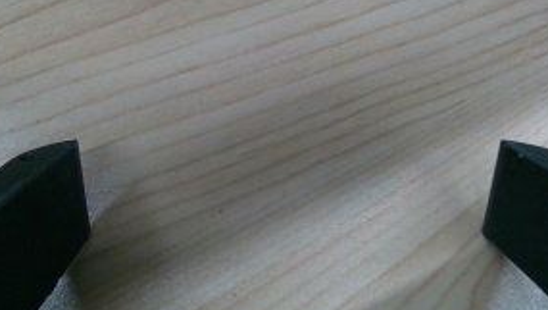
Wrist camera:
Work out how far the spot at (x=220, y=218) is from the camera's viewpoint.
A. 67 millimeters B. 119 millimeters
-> B.
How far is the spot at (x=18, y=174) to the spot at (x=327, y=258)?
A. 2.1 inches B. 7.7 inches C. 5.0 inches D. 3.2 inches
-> D.
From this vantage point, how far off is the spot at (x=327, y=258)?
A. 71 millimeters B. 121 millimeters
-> B.
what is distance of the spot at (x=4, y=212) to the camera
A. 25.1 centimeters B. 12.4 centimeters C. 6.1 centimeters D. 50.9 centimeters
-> C.
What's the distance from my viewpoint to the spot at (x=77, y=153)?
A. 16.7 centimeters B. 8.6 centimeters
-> B.
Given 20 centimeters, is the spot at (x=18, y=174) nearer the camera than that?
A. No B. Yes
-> B.
